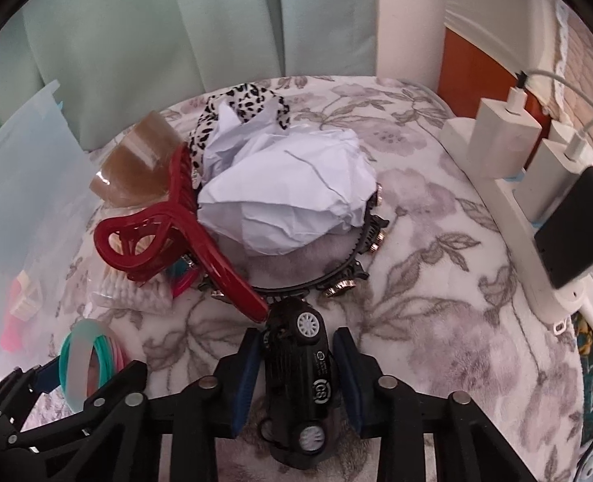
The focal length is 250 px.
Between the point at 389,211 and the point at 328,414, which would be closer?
the point at 328,414

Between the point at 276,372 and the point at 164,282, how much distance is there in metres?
0.08

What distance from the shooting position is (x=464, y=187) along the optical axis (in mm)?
162

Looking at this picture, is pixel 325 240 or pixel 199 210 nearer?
pixel 199 210

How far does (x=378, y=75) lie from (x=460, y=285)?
325mm

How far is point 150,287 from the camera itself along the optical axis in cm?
12.6

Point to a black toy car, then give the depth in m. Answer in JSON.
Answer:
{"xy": [302, 369], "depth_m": 0.089}

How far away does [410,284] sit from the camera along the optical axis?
0.414 ft

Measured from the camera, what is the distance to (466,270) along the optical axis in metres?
0.12

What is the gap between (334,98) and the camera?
0.864ft

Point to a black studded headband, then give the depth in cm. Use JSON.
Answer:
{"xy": [352, 275], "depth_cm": 12.9}

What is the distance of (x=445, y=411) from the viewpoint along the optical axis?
0.191ft

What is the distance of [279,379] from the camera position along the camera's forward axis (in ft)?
0.30

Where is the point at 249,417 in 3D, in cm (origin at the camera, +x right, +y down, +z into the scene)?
(-2.3, 8.4, 9.8)

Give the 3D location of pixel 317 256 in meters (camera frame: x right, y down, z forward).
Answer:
(0.012, 0.009, 0.145)

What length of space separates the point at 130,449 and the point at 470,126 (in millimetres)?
282

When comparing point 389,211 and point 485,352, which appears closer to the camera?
point 485,352

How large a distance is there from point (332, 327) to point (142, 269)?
0.327 ft

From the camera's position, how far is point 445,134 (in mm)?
185
